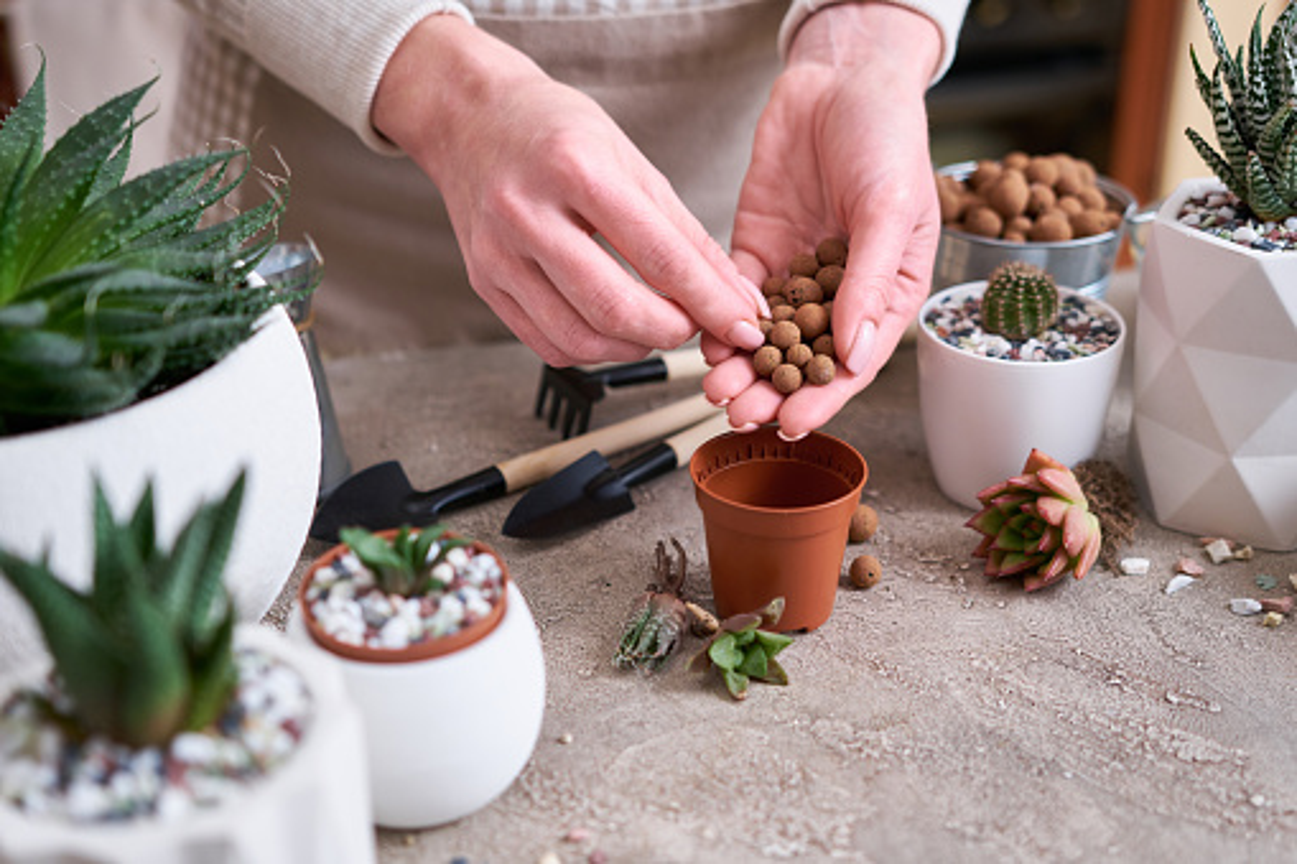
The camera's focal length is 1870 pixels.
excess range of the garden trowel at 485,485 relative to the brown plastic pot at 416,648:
19 cm
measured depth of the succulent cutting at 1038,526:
69 cm
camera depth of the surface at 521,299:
73 cm
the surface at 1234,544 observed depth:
73 cm
